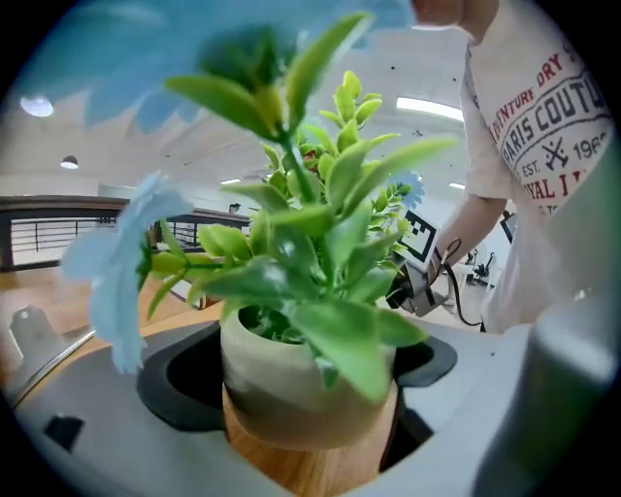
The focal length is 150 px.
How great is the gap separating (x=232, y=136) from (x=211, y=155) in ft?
4.271

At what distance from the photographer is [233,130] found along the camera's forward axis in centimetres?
275.5

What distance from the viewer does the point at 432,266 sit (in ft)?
0.510

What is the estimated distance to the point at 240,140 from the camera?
10.258ft

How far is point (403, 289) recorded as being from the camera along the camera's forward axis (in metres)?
0.165

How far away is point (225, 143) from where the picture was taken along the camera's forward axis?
319.4 centimetres

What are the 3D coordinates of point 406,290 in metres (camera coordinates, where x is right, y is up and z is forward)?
(0.124, -0.052, 0.162)

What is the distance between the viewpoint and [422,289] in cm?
14.9

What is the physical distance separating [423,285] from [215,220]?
976 millimetres

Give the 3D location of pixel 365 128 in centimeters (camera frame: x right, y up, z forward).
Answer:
(127.9, 269.3, 258.6)

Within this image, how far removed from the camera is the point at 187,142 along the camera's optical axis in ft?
9.420

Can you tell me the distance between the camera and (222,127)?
8.580ft

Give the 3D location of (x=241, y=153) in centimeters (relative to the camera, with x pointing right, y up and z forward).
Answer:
(-199.5, 286.9, 370.8)

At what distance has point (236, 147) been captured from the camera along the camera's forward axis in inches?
133.34
